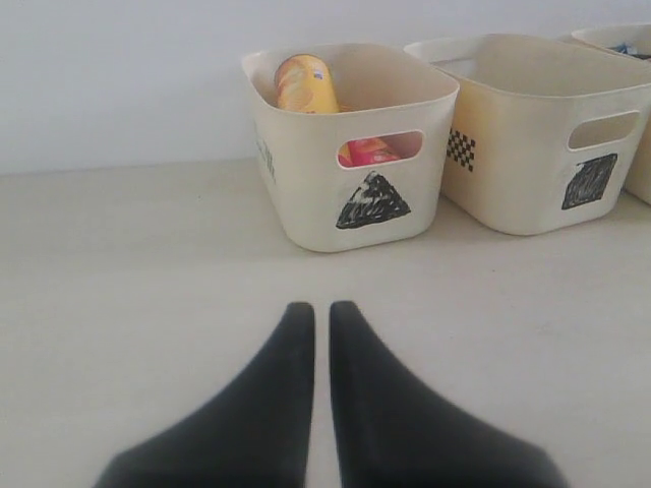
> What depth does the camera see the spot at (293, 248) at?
0.494m
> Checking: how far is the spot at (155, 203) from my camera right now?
0.583m
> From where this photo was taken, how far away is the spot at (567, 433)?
0.310m
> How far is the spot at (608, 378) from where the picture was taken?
0.344m
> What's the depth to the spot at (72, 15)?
0.570m
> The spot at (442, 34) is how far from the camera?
0.629m
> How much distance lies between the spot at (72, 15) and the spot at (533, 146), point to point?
0.512m
